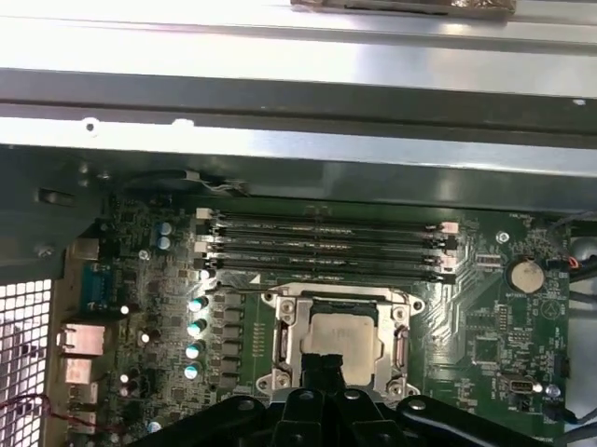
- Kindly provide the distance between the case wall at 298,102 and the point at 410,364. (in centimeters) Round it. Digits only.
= 20
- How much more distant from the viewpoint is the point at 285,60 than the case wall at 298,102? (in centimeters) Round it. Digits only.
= 18
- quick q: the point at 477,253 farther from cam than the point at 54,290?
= Yes.
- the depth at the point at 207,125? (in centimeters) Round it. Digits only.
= 9
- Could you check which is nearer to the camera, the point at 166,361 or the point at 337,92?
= point at 337,92
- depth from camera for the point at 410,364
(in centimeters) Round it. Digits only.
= 23
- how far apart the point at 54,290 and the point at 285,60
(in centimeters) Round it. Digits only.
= 21
